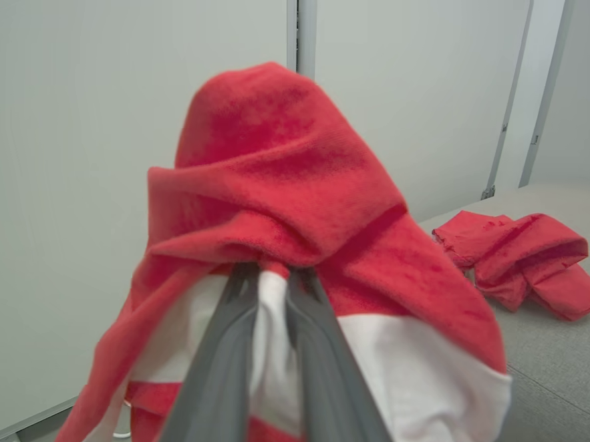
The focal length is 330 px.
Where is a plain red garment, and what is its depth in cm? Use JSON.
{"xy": [524, 252], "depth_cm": 41.2}
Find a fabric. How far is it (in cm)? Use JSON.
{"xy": [277, 197], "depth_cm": 9.0}
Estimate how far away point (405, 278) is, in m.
0.097
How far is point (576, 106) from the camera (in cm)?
101.4
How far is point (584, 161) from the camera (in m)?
1.028
